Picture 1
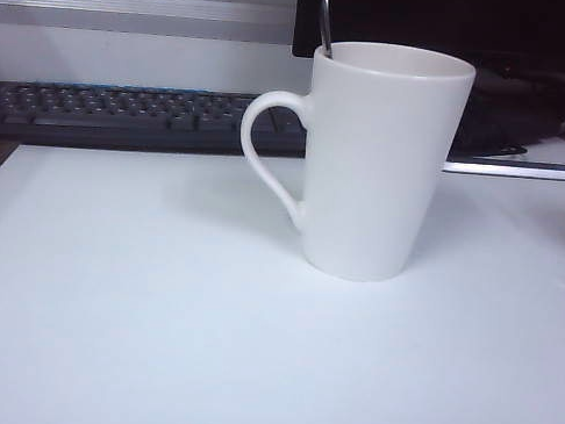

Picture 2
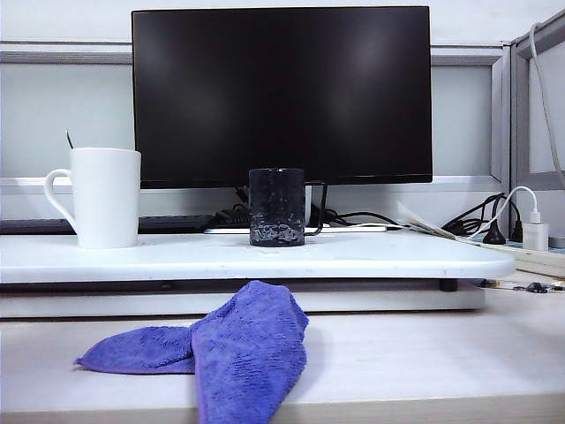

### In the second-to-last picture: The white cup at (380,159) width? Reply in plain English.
About 0.112m, judging by the image.

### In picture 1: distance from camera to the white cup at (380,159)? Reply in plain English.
About 0.276m from the camera.

